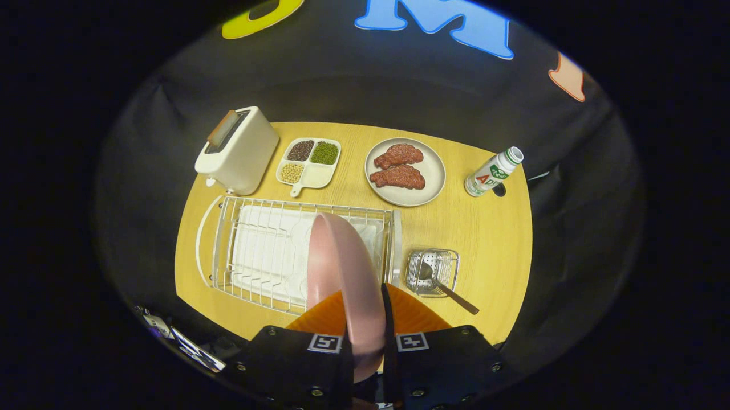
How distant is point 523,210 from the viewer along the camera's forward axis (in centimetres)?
43.9

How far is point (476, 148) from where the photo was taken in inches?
20.09

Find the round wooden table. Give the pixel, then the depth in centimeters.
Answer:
(490, 228), 41.9 centimeters

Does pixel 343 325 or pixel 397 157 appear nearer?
pixel 343 325

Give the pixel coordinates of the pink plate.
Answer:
[342, 273]

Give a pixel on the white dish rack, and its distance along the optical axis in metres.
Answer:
[256,250], 0.380 metres

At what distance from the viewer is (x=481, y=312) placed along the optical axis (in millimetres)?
337

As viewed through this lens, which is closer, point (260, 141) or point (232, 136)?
point (232, 136)

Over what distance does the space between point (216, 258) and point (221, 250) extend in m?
0.079

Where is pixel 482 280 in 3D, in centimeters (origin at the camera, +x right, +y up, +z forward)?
(27.1, -19.1, 36.9)

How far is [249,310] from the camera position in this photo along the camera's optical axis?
1.087ft

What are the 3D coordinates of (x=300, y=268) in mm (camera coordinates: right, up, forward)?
(-153, -141, 371)

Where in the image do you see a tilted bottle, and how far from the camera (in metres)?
[493, 171], 0.325 metres

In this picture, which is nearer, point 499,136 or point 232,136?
point 232,136

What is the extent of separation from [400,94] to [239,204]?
1.763ft

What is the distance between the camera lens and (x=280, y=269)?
1.209ft

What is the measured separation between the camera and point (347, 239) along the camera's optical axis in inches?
4.81

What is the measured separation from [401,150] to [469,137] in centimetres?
24.8

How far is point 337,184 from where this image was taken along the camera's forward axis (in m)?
0.449

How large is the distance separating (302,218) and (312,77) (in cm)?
42.5

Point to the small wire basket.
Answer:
[436, 267]

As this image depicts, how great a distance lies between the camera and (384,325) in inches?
3.19

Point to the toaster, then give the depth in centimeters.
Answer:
(236,151), 31.3 centimeters
